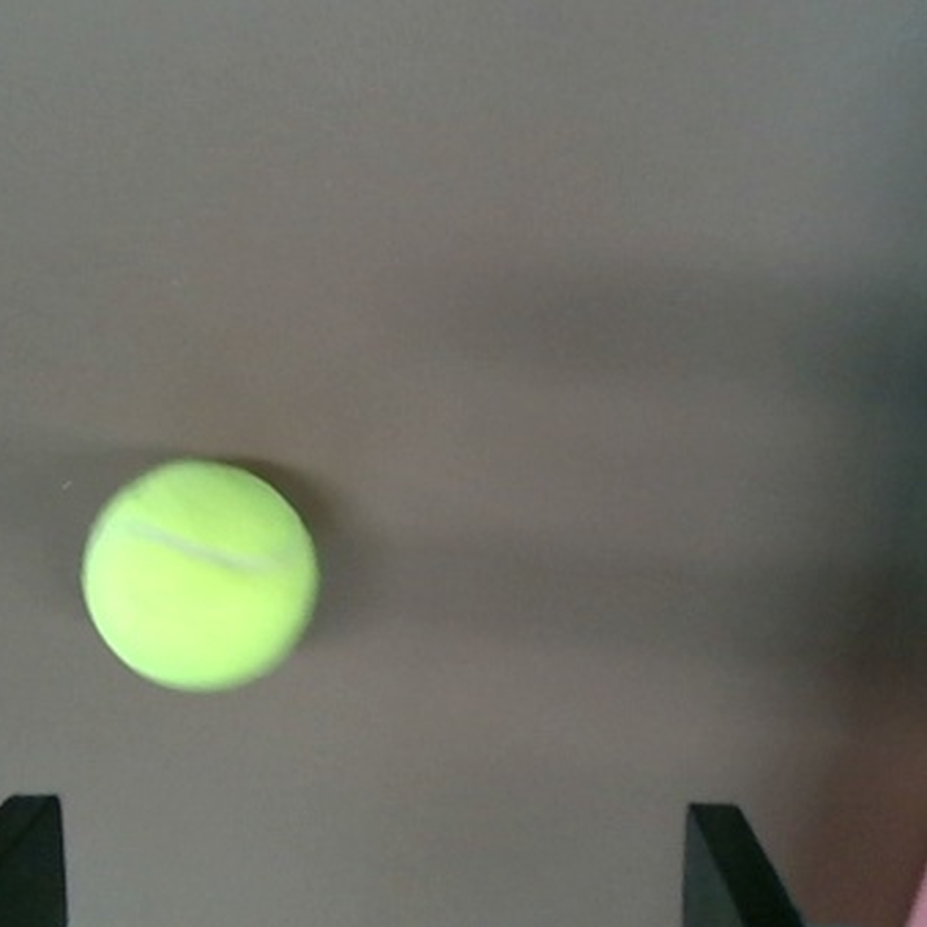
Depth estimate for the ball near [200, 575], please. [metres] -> 0.311
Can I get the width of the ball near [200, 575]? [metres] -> 0.071
